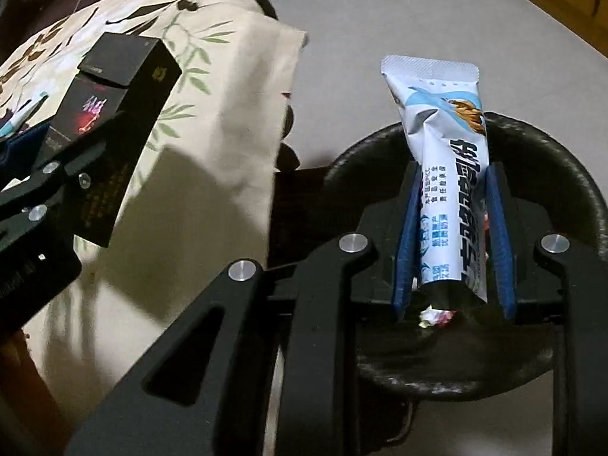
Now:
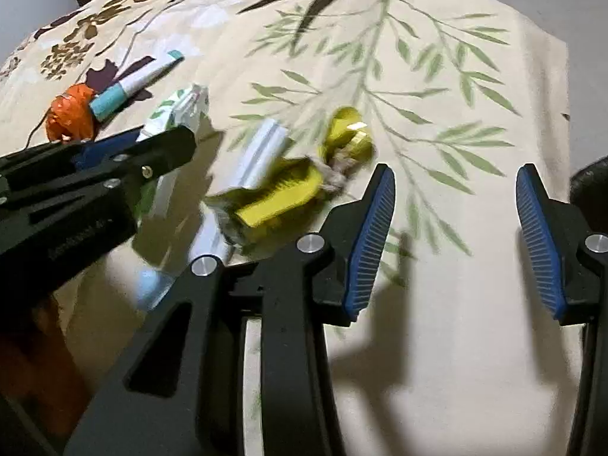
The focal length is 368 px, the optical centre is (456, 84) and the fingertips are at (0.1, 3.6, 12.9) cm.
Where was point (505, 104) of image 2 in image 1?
[202, 87]
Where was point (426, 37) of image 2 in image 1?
[178, 49]
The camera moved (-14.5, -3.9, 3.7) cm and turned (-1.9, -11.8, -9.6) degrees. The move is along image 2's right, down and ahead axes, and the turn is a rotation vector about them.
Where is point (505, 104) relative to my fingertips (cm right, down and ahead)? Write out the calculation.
Match in image 1: (202, 87)
Lens distortion: too large to triangulate
Depth by eye ≈ 19.1 cm
Right of the camera = (x - centre x) · depth / focal length = (505 - 456) · 19.1 / 368 = 2.5 cm
Down from the camera = (y - centre y) · depth / focal length = (104 - 84) · 19.1 / 368 = 1.0 cm
From the fingertips = (right, down, depth) - fingertips = (2.5, 1.0, 19.1) - (0.1, 3.6, 12.9) = (2.4, -2.6, 6.2) cm
Between the fingers? no
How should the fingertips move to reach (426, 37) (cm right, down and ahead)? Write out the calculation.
Match in image 1: (178, 49)
Lens distortion: too large to triangulate
Depth by eye ≈ 23.6 cm
Right of the camera = (x - centre x) · depth / focal length = (426 - 456) · 23.6 / 368 = -1.9 cm
Down from the camera = (y - centre y) · depth / focal length = (37 - 84) · 23.6 / 368 = -3.0 cm
From the fingertips = (right, down, depth) - fingertips = (-1.9, -3.0, 23.6) - (0.1, 3.6, 12.9) = (-2.0, -6.6, 10.7) cm
Between the fingers? no
